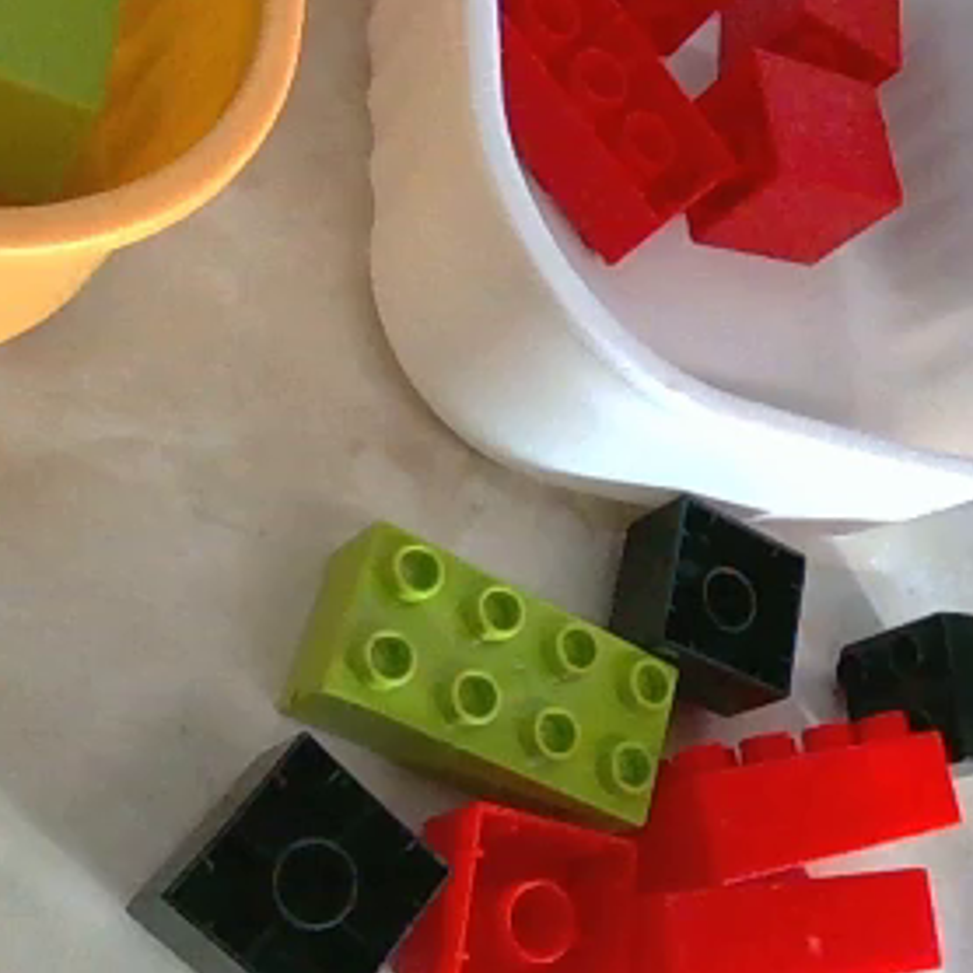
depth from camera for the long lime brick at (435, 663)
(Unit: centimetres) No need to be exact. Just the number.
23
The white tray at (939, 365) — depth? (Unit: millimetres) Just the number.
330
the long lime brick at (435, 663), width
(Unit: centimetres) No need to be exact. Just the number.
3
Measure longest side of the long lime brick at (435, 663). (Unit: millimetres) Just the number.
64
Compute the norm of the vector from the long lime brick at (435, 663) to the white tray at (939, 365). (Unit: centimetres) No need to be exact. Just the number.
16
